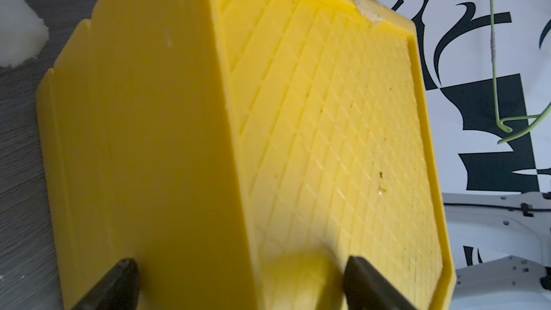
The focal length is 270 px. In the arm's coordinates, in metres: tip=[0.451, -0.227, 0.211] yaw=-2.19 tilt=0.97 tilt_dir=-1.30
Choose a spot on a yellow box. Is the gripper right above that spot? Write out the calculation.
Yellow box: pixel (235, 137)
Where the gripper would land: (236, 274)
Gap right in the picture: about -0.026 m
Gap up in the picture: about 0.039 m
Picture right, in the arm's axes = (cos(yaw), sin(yaw)) = (cos(-2.19), sin(-2.19)) = (-0.580, -0.814)
Picture up, in the arm's axes = (-sin(yaw), cos(yaw)) = (0.814, -0.580)
Move = gap right * picture right + gap up * picture up = -0.026 * (-0.580, -0.814) + 0.039 * (0.814, -0.580) = (0.047, -0.001) m
Target = tip + move = (0.451, -0.227) + (0.047, -0.001) = (0.498, -0.228) m
Length of the move = sqrt(0.047^2 + (-0.001)^2) = 0.047 m
Lined up (within 0.02 m)? 0.047 >= 0.02, so no
